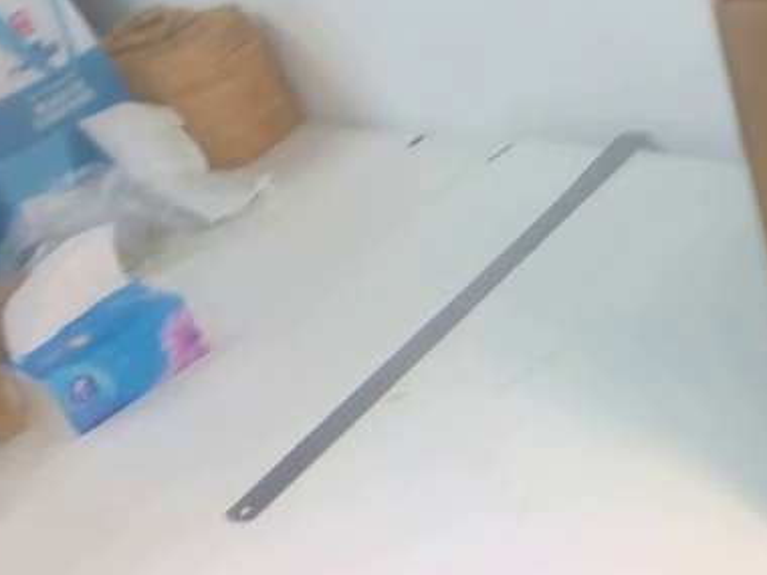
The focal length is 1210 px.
1. Suppose the robot spins its wrist half a turn around the camera's viewing axis. Would the long grey metal strip then appear left or right of the blue tissue pack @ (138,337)?
left
2. Would it be a mistake to describe the long grey metal strip as being to the left of the blue tissue pack in this photo?
yes
3. Poking the woven basket @ (200,61) so it moves toward the image's vertical centre line: right or left side?
left
